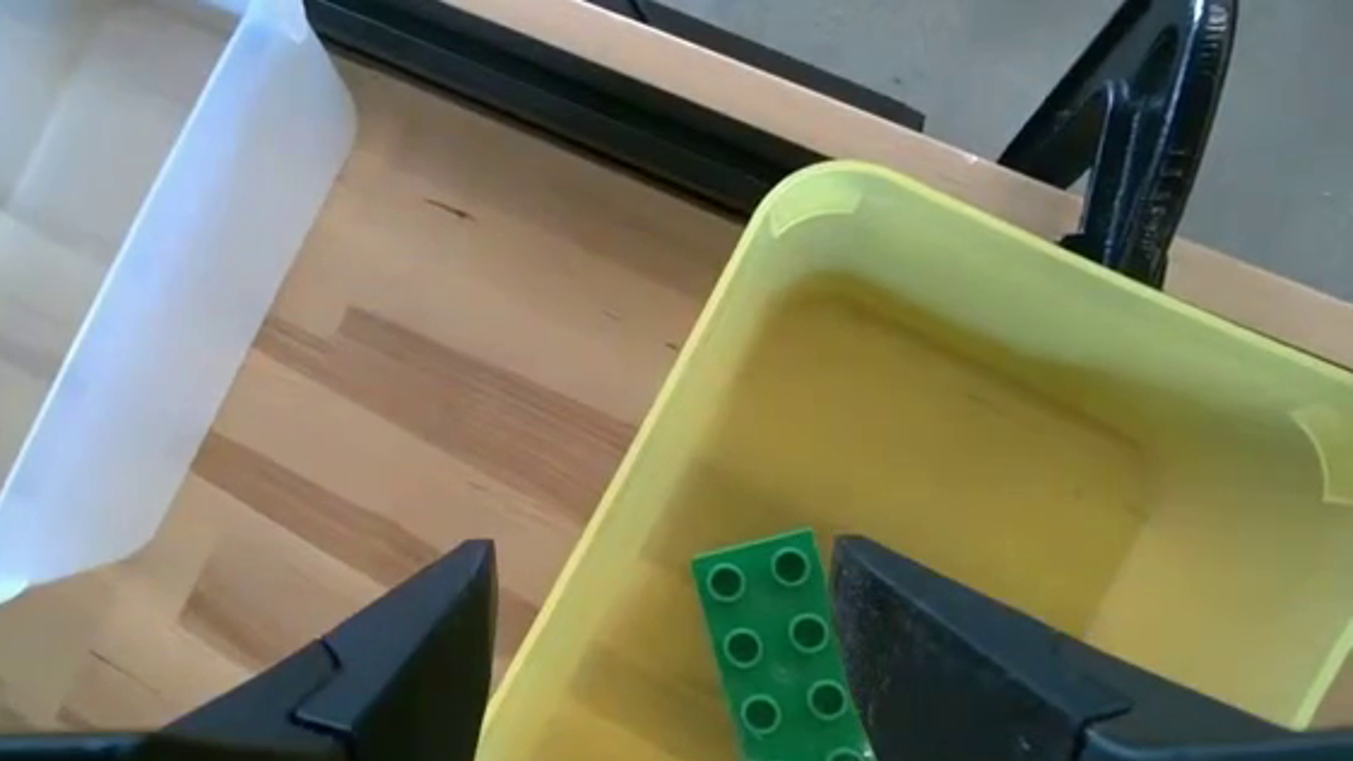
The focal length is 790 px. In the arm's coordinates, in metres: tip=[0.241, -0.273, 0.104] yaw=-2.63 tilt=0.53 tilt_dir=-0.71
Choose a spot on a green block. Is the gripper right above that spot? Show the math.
Green block: at (761, 579)
Spot straight below the gripper: (707, 556)
Offset right in the picture ≈ 0.013 m
Offset up in the picture ≈ -0.005 m
Picture right, in the arm's axes = (cos(yaw), sin(yaw)) = (cos(-2.63), sin(-2.63)) = (-0.872, -0.490)
Picture up, in the arm's axes = (-sin(yaw), cos(yaw)) = (0.490, -0.872)
Move = offset right × picture right + offset up × picture up = 0.013 × (-0.872, -0.490) + (-0.005) × (0.490, -0.872) = (-0.014, -0.002) m
New position = tip + move = (0.241, -0.273) + (-0.014, -0.002) = (0.227, -0.275) m
Length of the move = √((-0.014)² + (-0.002)²) = 0.014 m
Lined up (within 0.02 m)? 0.014 < 0.02, so yes
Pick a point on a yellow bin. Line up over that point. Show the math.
Yellow bin: at (944, 393)
Spot straight below the gripper: (707, 556)
Offset right in the picture ≈ 0.063 m
Offset up in the picture ≈ 0.043 m
Picture right, in the arm's axes = (cos(yaw), sin(yaw)) = (cos(-2.63), sin(-2.63)) = (-0.872, -0.490)
Picture up, in the arm's axes = (-sin(yaw), cos(yaw)) = (0.490, -0.872)
Move = offset right × picture right + offset up × picture up = 0.063 × (-0.872, -0.490) + 0.043 × (0.490, -0.872) = (-0.034, -0.068) m
New position = tip + move = (0.241, -0.273) + (-0.034, -0.068) = (0.207, -0.341) m
Length of the move = √((-0.034)² + (-0.068)²) = 0.076 m
Lined up before the move (within 0.02 m)? 0.076 ≥ 0.02, so no
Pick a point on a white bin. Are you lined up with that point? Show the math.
White bin: at (83, 148)
Spot straight below the gripper: (707, 556)
Offset right in the picture ≈ -0.208 m
Offset up in the picture ≈ 0.135 m
Picture right, in the arm's axes = (cos(yaw), sin(yaw)) = (cos(-2.63), sin(-2.63)) = (-0.872, -0.490)
Picture up, in the arm's axes = (-sin(yaw), cos(yaw)) = (0.490, -0.872)
Move = offset right × picture right + offset up × picture up = -0.208 × (-0.872, -0.490) + 0.135 × (0.490, -0.872) = (0.248, -0.016) m
New position = tip + move = (0.241, -0.273) + (0.248, -0.016) = (0.489, -0.289) m
Length of the move = √(0.248² + (-0.016)²) = 0.249 m
Lined up (within 0.02 m)? 0.249 ≥ 0.02, so no
